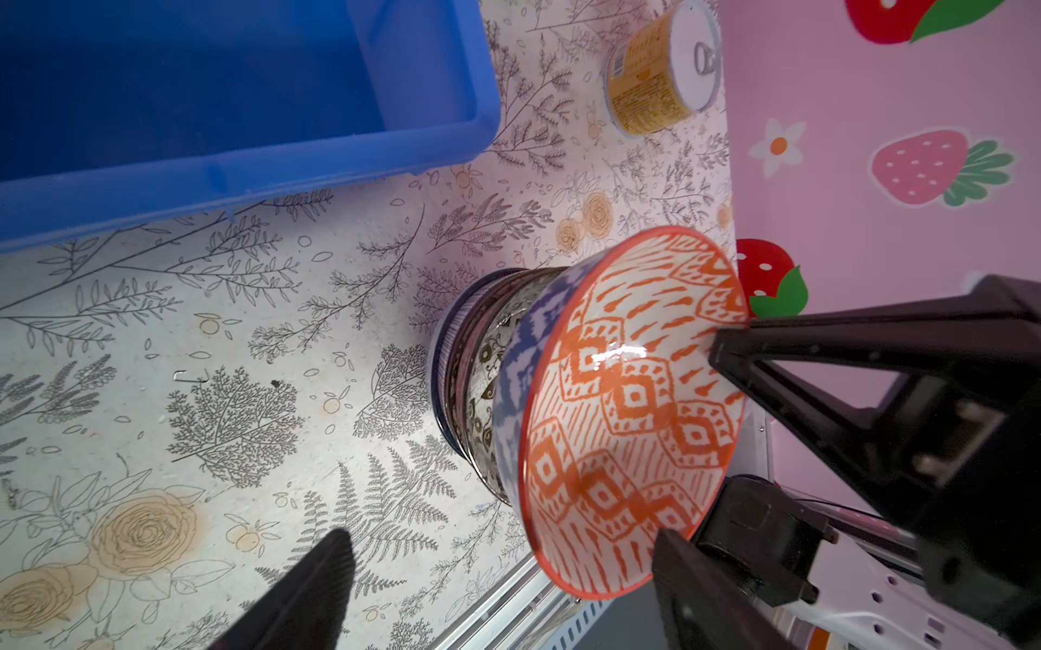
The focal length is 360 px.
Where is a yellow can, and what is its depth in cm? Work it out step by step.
Pixel: (663, 73)
Edge pixels: (639, 30), (693, 113)
Size in the image = √((693 − 639)² + (113 − 30)²) = 99 px
Real size ≈ 7.4 cm
Distance = focal length × real size / size in the image = 360 × 7.4 / 99 = 26.9 cm
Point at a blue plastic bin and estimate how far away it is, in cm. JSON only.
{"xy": [175, 106], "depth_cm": 16.7}
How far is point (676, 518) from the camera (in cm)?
15.2
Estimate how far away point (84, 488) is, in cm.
16.8
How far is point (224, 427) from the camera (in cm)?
19.5
